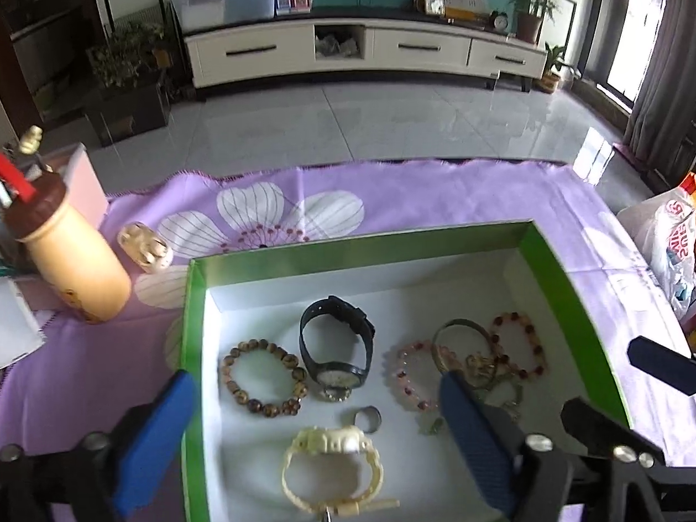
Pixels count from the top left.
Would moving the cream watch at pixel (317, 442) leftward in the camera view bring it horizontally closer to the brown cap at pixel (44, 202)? Yes.
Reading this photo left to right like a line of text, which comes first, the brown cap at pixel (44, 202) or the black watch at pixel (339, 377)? The brown cap.
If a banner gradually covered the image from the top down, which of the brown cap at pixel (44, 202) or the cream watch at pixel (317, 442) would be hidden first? The brown cap.
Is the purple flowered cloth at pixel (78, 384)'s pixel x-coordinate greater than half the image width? No.
